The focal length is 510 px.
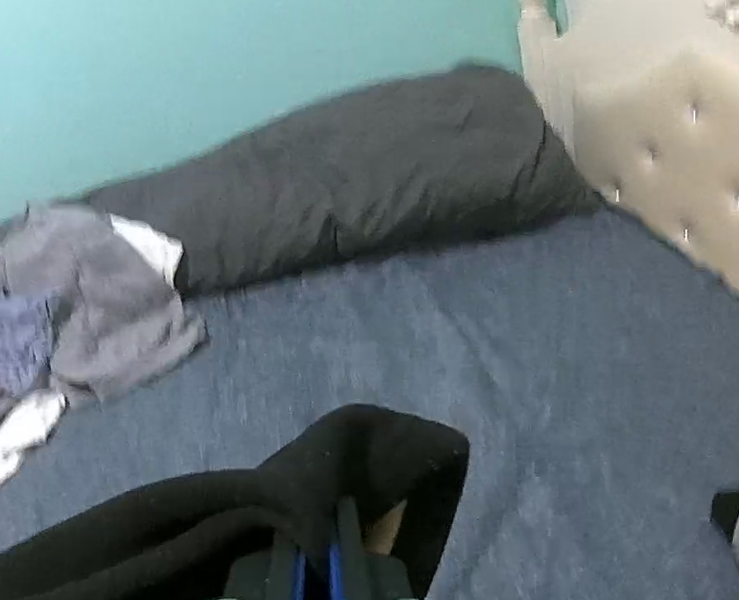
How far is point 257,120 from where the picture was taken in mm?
988

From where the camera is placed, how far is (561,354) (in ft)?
1.90

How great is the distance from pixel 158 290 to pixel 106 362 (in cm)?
14.5

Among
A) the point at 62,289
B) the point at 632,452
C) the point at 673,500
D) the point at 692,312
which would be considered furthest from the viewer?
the point at 62,289

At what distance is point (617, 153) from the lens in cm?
82.0

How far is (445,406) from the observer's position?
53.4 cm

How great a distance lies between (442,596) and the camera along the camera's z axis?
343 millimetres

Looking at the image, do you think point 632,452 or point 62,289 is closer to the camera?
point 632,452

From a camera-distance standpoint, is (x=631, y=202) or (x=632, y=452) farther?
(x=631, y=202)

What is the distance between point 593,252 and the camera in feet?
2.44

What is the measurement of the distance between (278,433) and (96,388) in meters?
0.29

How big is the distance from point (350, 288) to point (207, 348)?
233 millimetres

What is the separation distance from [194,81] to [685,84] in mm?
882

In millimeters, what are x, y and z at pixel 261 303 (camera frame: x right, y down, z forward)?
(-166, 4, 775)

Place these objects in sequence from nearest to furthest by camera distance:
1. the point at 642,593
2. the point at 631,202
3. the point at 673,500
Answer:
the point at 642,593 → the point at 673,500 → the point at 631,202

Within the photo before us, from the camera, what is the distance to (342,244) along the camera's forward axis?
31.28 inches

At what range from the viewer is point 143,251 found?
0.75m

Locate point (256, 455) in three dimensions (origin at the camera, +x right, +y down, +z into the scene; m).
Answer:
(-0.117, 0.161, 0.502)

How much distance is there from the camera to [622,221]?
0.80 m

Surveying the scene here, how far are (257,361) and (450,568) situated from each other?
38.2 centimetres

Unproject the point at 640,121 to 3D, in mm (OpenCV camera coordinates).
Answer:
(454, -314, 730)

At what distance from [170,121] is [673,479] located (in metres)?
1.03
